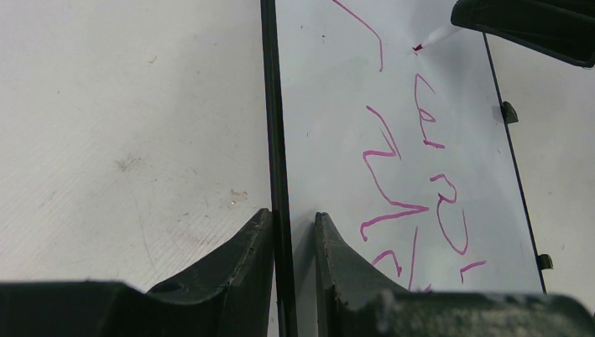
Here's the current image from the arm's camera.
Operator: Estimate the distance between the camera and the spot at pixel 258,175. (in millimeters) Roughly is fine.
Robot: Roughly 336mm.
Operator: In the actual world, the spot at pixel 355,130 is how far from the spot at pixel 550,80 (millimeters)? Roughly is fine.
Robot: Straight line: 381mm.
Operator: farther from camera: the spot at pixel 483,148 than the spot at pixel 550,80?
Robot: No.
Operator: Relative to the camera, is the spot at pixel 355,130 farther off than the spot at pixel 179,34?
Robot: No.
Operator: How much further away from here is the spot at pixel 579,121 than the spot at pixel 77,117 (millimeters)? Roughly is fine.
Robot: 99mm farther.
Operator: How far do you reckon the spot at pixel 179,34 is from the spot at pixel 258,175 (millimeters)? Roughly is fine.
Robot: I'd say 161mm.
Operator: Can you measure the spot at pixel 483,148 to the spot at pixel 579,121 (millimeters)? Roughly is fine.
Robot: About 225mm, straight-line.
